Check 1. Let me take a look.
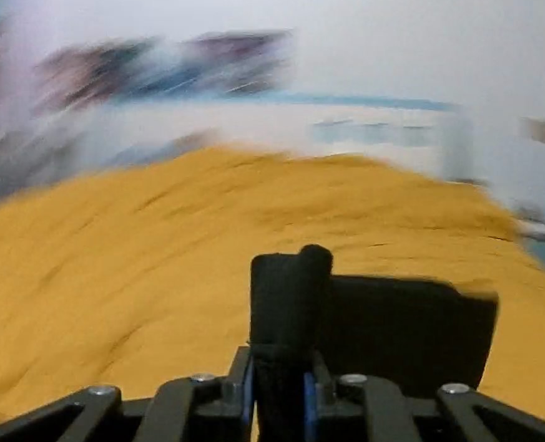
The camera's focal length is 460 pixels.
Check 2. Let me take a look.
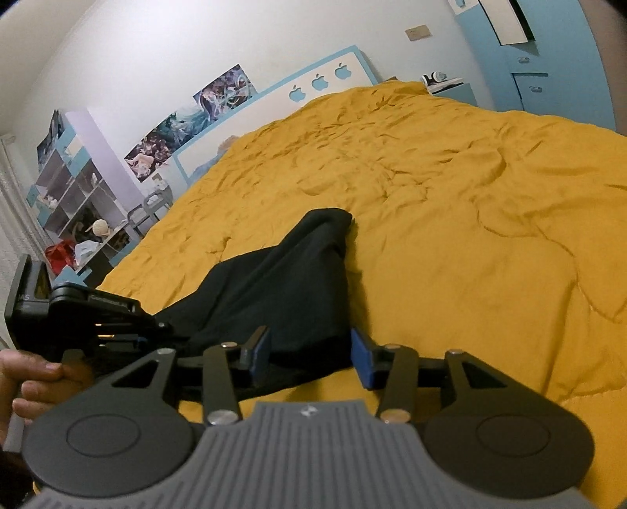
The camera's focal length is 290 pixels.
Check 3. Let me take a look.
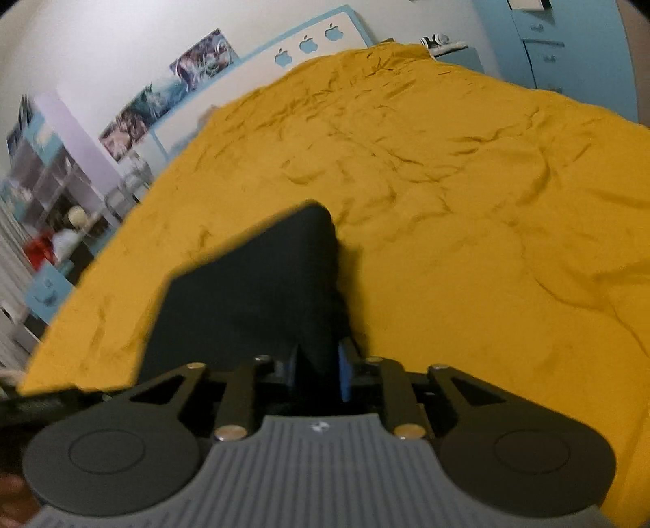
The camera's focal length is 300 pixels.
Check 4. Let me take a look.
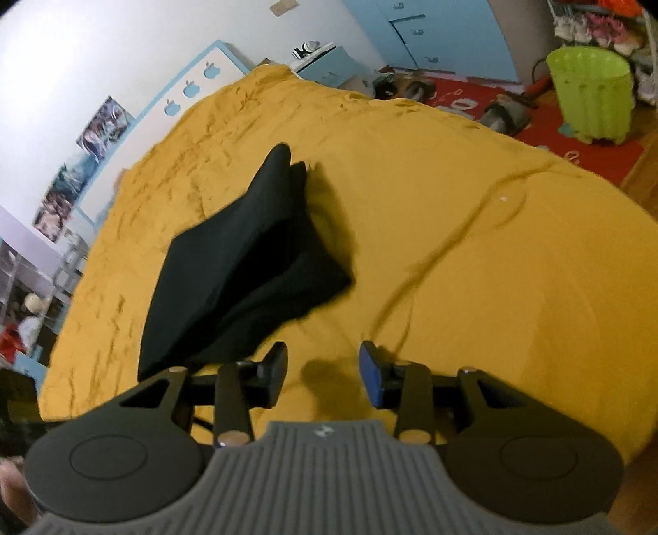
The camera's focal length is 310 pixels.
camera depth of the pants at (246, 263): 0.21 m.
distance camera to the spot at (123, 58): 1.22 m.
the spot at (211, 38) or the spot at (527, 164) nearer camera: The spot at (527, 164).
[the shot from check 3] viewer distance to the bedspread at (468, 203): 0.22 m.
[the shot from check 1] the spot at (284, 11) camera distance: 1.85 m.
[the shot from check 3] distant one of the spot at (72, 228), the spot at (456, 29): The spot at (72, 228).
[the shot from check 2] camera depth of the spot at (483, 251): 0.17 m.
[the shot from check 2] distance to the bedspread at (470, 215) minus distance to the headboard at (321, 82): -1.39 m.
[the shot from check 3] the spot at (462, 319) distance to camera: 0.15 m.
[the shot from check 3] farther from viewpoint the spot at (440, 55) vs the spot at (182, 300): The spot at (440, 55).
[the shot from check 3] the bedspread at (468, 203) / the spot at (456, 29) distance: 1.96 m.
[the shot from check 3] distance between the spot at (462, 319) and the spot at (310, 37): 1.82 m.
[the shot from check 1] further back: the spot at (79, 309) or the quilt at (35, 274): The quilt at (35, 274).
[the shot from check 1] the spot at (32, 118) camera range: 2.13 m.
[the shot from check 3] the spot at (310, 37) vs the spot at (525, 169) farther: The spot at (310, 37).
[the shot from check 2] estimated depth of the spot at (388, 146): 0.55 m.
